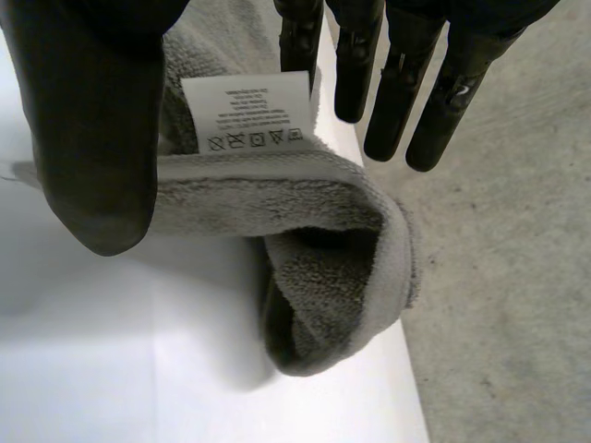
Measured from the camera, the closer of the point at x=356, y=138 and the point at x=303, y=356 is the point at x=303, y=356.
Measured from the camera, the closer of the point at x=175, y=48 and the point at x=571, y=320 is the point at x=175, y=48.
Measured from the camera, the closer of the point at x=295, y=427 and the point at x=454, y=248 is the point at x=295, y=427.
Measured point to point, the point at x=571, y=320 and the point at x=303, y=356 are 504 millimeters apart.
